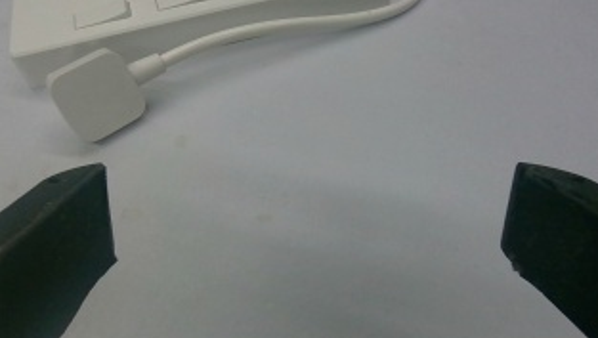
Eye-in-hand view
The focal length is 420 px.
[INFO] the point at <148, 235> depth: 0.17 metres
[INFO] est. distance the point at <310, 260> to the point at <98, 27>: 0.16 metres
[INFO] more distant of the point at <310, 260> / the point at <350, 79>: The point at <350, 79>
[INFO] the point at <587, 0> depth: 0.26 metres
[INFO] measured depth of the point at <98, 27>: 0.21 metres
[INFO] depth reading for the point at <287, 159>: 0.20 metres
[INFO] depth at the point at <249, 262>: 0.17 metres
